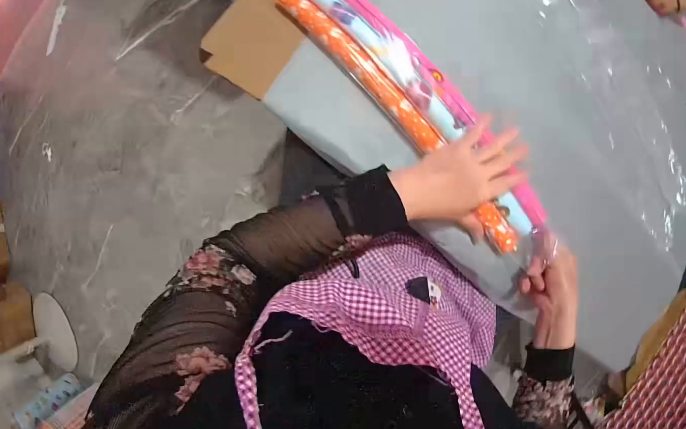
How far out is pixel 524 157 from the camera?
1.142 ft

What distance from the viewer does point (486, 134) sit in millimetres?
343

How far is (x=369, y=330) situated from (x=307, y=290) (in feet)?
0.20

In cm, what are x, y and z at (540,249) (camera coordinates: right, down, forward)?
(25.2, 4.2, 34.2)

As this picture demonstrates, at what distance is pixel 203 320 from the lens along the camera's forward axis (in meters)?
0.21

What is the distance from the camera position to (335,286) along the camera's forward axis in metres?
0.27

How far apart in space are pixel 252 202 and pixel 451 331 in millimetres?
737

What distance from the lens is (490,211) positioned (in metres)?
0.36

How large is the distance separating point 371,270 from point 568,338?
27.9 centimetres

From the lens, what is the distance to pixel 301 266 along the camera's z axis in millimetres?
310

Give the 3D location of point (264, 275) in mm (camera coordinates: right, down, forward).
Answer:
(-76, 57, 289)

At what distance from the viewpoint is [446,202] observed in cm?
33.0

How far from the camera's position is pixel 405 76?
0.35 metres

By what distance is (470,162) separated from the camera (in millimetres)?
335

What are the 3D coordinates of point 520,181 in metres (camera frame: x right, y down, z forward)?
(0.222, -0.045, 0.350)

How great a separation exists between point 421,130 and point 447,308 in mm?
224

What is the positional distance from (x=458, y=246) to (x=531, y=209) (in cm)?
11.1
